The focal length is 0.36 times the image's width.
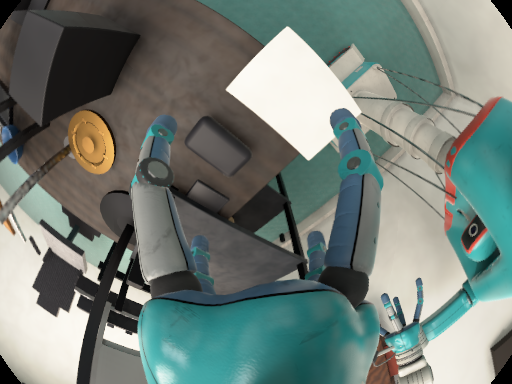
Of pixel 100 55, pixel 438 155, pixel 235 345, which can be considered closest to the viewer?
pixel 235 345

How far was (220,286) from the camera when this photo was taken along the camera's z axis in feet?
1.808

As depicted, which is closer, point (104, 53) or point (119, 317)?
point (104, 53)

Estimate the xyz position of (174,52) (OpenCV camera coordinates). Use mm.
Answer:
(-115, -196, 186)

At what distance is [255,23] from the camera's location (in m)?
0.641

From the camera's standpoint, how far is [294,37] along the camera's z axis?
181 millimetres

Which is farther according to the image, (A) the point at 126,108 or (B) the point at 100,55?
(A) the point at 126,108

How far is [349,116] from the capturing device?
80 millimetres

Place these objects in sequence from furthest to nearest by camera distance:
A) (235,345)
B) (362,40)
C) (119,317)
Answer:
(362,40) → (119,317) → (235,345)

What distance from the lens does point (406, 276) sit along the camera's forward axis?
2.181 feet

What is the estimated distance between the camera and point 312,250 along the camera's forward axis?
0.137 meters

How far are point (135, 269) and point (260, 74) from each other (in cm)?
30.4

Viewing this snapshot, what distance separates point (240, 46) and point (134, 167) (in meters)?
0.278

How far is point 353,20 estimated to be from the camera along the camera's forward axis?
590mm

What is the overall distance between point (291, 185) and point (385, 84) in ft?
2.933

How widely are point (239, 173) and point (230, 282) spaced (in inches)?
15.32

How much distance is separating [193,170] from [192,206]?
0.223 ft

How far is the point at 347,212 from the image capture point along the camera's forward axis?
51 millimetres

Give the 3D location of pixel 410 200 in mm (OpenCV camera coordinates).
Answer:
(960, 53, 849)

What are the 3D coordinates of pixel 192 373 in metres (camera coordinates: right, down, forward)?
(-0.013, 0.036, 0.022)

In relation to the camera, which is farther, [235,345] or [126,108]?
[126,108]

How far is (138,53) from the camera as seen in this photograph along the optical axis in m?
0.175

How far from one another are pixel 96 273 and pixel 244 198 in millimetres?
3480
